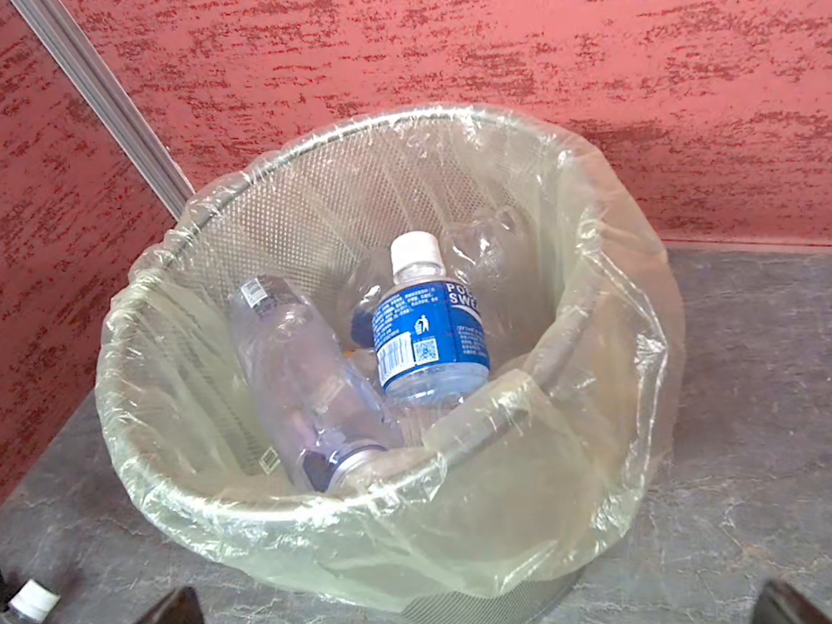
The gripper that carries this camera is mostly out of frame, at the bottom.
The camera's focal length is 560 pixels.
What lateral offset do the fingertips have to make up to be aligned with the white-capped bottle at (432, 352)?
About 2.2 centimetres left, I think.
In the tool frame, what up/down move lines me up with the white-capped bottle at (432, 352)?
Move 6.4 centimetres down.
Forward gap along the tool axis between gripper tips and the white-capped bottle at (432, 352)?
Approx. 18.9 centimetres.
